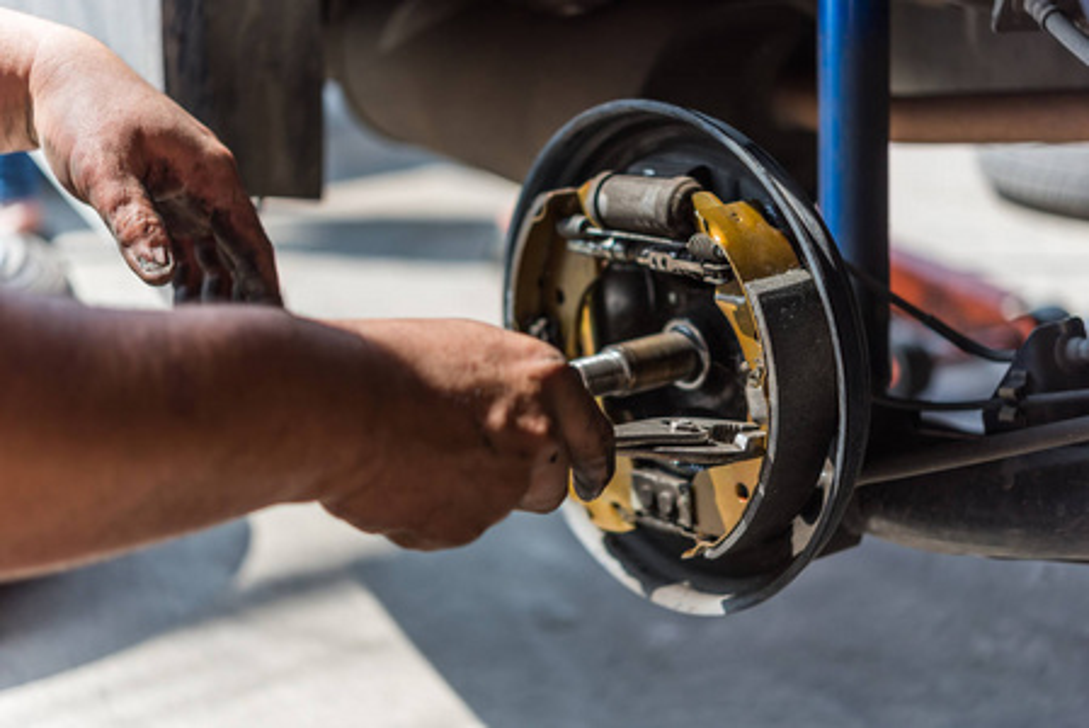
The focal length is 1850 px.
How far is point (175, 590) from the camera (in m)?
1.28
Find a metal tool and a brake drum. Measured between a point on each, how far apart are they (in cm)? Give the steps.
Metal tool: at (690, 440), depth ≈ 87.0 cm
Brake drum: at (753, 321), depth ≈ 85.2 cm
Difference in the image plane ≈ 6.2 cm
Depth difference = 87.0 − 85.2 = 1.8 cm
Distance = √(difference in the image plane² + depth difference²) = √(6.2² + 1.8²) = 6.5 cm
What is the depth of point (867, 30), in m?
0.91
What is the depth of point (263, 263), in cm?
88.3
